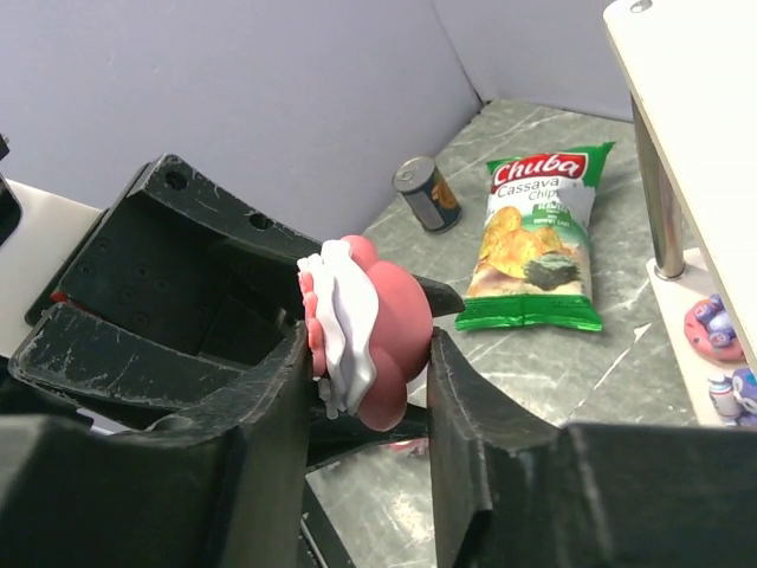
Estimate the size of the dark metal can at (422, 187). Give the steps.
True size ~ 12.4 cm
Edges: (407, 161), (446, 228)
Size in the image = sqrt((446 - 407)**2 + (228 - 161)**2) = 78 px
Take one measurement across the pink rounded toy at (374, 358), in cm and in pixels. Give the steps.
True size ~ 5.8 cm
Edges: (355, 236), (386, 430)
Size in the image = sqrt((386 - 355)**2 + (430 - 236)**2) = 196 px
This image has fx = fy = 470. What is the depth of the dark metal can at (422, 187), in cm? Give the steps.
Depth = focal length * true size / size in the image = 470 * 12.4 / 78 = 74.7 cm
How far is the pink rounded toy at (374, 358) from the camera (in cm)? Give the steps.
Depth = focal length * true size / size in the image = 470 * 5.8 / 196 = 13.9 cm
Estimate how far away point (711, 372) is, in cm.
40.5
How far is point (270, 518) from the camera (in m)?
0.09
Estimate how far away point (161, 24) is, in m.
0.60
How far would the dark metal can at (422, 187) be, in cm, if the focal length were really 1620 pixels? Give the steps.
Depth = focal length * true size / size in the image = 1620 * 12.4 / 78 = 257.5 cm
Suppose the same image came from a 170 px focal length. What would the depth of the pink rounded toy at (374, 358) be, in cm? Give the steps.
Depth = focal length * true size / size in the image = 170 * 5.8 / 196 = 5.0 cm
